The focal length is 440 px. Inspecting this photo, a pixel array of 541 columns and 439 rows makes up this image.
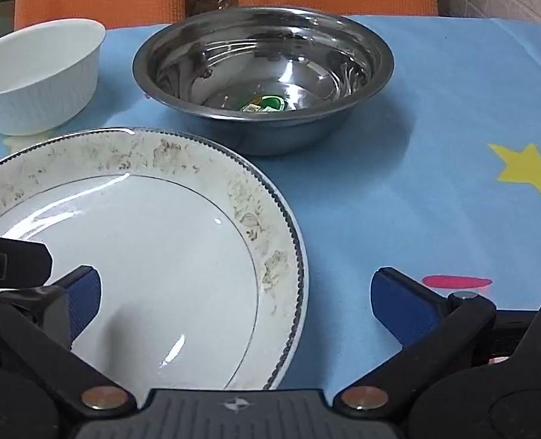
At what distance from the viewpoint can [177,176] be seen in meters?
0.21

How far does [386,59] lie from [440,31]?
6.98 inches

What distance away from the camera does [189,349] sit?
15.9 cm

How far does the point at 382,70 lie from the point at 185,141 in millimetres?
108

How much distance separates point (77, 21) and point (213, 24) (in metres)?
0.11

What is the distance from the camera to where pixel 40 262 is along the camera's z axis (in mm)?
149

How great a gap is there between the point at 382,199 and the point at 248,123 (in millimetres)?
75

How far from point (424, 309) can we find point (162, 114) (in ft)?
0.71

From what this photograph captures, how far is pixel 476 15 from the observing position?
2.679ft

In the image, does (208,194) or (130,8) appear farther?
(130,8)

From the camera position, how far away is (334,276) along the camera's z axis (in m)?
0.18

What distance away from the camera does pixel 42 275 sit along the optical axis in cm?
15.2

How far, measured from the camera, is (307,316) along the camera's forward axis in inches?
6.74

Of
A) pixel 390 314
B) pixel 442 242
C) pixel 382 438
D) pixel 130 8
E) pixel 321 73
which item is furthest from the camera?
pixel 130 8

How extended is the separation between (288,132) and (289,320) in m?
0.10

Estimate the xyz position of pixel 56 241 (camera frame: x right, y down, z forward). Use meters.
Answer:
(-0.101, 0.013, 0.195)

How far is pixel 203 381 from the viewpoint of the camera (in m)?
0.15

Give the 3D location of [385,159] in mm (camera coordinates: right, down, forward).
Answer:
(63, -31, 236)

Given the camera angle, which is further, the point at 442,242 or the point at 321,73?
the point at 321,73

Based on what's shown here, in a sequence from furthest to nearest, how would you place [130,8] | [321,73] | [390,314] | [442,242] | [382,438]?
1. [130,8]
2. [321,73]
3. [442,242]
4. [390,314]
5. [382,438]

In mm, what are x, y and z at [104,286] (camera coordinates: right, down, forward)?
(-71, 30, 182)

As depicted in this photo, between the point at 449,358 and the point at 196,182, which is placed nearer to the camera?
the point at 449,358

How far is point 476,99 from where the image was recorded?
0.912 feet
